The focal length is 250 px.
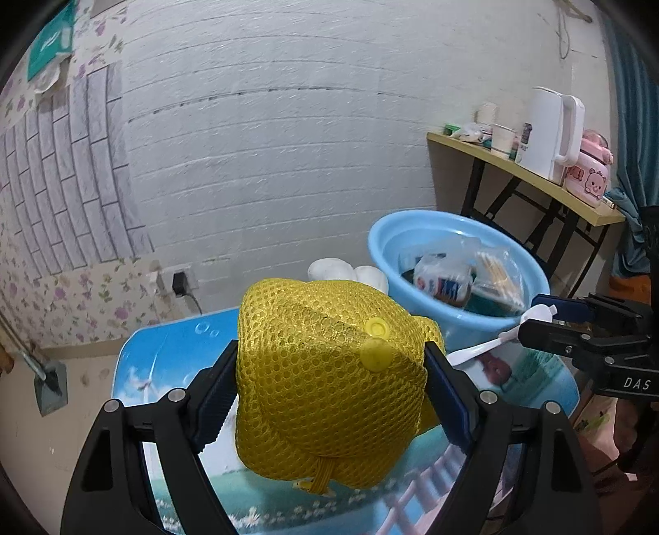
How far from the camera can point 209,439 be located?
0.062 m

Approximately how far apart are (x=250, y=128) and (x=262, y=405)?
0.646m

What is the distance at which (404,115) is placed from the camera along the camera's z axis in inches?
24.87

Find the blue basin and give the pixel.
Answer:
[383, 251]

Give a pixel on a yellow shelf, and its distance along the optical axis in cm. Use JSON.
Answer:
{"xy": [519, 173], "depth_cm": 42.4}

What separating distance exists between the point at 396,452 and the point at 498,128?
0.703 m

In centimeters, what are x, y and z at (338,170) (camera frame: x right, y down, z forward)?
(2.3, -30.2, 69.1)

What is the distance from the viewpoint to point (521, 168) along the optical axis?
414 mm

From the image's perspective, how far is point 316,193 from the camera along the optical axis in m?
0.715

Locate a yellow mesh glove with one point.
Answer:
[329,382]

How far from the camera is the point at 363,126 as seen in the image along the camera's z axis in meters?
0.626

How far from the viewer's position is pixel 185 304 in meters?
0.783

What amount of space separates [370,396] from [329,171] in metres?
0.693

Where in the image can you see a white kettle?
(551,131)

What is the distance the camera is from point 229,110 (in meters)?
0.489

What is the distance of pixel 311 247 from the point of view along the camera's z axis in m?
0.824

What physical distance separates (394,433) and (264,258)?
75.3cm

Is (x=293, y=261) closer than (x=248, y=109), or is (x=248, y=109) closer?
(x=248, y=109)

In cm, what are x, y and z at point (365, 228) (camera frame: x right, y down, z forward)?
(11.7, -15.8, 84.7)

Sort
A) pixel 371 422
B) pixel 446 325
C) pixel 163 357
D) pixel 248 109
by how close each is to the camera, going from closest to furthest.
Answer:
pixel 371 422, pixel 446 325, pixel 163 357, pixel 248 109

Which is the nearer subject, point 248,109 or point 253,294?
point 253,294
